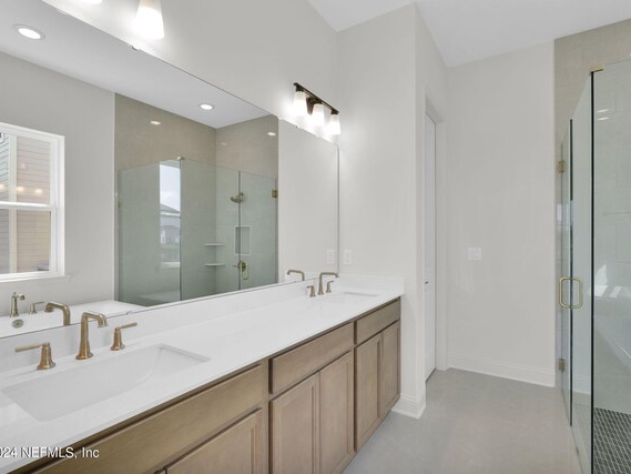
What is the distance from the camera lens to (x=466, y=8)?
238 cm

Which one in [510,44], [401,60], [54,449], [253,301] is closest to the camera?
[54,449]

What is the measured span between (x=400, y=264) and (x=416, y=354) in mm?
655

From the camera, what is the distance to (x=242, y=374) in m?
1.10

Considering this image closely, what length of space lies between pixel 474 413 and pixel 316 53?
2.86 meters

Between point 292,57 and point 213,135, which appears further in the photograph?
point 292,57

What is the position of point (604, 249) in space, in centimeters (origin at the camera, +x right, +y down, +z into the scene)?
(158, 7, 173)

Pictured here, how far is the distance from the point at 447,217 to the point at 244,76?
2.24m

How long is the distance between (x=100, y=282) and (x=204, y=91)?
99cm

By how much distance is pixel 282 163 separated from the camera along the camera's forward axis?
2150 mm

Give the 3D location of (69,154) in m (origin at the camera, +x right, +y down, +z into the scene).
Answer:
(-0.82, -0.28, 1.16)

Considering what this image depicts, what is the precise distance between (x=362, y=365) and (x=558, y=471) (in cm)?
118

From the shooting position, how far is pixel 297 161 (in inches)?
90.1

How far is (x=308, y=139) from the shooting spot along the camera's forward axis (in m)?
2.39

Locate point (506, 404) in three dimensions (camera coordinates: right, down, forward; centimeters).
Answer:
(144, 126, 244)

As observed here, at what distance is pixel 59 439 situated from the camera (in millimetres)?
682

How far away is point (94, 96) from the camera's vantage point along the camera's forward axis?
1.24m

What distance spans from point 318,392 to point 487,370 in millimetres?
2254

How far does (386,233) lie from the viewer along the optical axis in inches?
95.6

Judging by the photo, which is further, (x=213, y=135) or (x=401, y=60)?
(x=401, y=60)

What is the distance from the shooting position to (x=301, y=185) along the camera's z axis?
7.62 feet

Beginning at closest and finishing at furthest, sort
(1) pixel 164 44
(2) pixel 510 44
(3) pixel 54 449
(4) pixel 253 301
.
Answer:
(3) pixel 54 449
(1) pixel 164 44
(4) pixel 253 301
(2) pixel 510 44

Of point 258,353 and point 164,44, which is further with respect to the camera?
point 164,44
